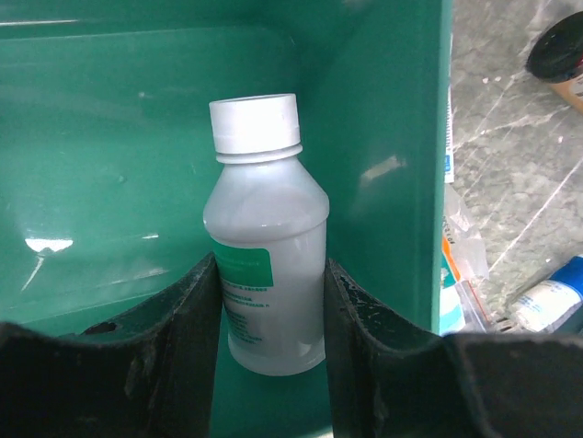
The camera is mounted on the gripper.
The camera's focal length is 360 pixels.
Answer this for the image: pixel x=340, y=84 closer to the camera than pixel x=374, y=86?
No
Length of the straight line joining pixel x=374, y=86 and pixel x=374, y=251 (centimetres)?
6.6 centimeters
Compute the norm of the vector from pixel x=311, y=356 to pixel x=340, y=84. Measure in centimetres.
11.1 centimeters
